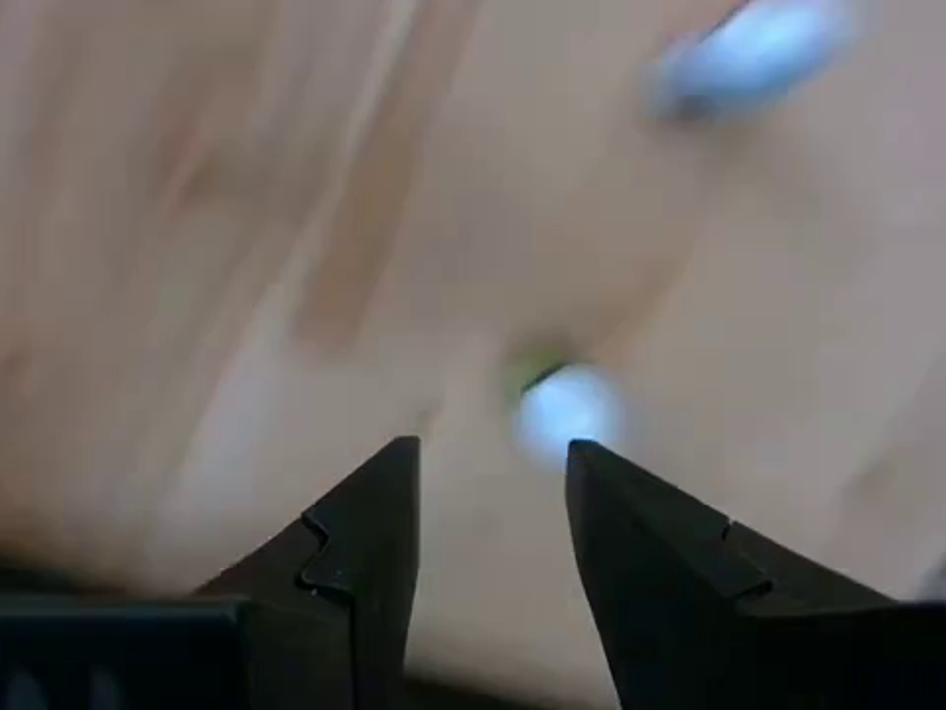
(1) how far forward must the claw go to be level with the bottle at (566, 411)
[centimeters] Digits only.
Solution: 7.4
(2) how far left or right do the fingers have to go to be in line with the bottle at (566, 411)
[centimeters]
Solution: 2.5 to the right
